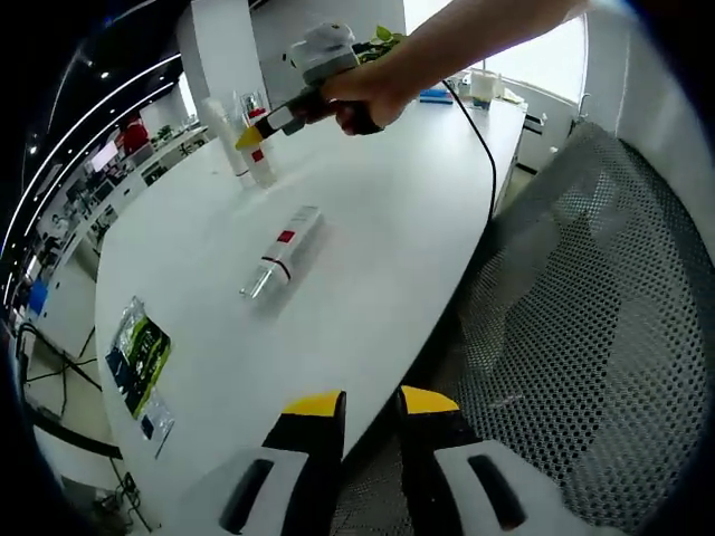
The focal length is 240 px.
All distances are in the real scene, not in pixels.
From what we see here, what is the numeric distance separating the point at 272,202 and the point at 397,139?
287mm

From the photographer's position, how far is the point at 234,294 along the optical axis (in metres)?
0.213

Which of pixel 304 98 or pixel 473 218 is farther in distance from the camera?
pixel 473 218

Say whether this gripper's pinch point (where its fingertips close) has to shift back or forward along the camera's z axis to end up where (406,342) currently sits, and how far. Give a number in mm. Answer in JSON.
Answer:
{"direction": "forward", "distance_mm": 47}

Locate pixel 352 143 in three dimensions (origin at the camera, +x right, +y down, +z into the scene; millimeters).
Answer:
(-32, -278, 414)

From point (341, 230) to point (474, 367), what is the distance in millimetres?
188

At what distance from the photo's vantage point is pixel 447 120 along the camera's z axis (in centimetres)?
51.3

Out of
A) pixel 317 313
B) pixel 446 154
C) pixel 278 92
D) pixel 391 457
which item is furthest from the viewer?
pixel 278 92

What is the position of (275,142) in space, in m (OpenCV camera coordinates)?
(-0.241, -0.362, 0.499)

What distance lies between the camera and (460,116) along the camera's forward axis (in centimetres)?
54.7

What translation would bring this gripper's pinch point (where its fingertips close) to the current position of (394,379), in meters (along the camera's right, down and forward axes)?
(0.021, 0.017, 0.031)

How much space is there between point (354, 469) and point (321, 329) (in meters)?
0.111

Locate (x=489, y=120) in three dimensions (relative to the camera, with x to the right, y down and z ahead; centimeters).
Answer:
(38.4, -51.5, 54.4)

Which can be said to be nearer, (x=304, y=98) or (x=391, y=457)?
(x=391, y=457)

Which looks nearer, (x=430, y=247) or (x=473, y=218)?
(x=430, y=247)

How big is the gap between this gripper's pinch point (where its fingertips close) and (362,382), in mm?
38

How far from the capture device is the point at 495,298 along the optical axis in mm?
180

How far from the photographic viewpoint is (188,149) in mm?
2968

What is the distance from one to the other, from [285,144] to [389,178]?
331 mm

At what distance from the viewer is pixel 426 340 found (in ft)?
0.560

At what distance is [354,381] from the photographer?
0.157m

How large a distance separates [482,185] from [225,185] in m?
0.461

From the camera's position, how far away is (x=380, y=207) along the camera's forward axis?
0.271 metres

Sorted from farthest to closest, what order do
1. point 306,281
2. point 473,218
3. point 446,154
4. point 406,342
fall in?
point 446,154, point 473,218, point 306,281, point 406,342

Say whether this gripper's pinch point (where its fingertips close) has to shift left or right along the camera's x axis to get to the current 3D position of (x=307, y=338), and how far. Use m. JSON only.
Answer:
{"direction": "left", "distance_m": 0.046}

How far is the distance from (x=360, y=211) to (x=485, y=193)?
0.174m

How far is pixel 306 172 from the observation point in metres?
0.351
